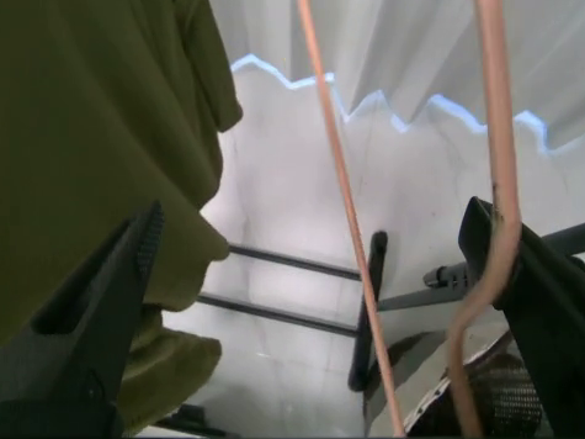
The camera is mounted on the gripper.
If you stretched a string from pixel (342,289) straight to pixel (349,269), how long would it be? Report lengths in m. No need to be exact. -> 0.05 meters
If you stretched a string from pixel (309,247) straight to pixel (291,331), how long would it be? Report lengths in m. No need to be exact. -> 0.22 meters
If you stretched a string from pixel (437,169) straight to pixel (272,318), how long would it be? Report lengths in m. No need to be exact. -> 0.62 meters
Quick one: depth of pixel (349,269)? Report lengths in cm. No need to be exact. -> 105 centimeters
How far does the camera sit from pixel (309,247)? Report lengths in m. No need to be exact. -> 1.07 meters
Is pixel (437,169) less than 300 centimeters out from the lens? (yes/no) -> yes
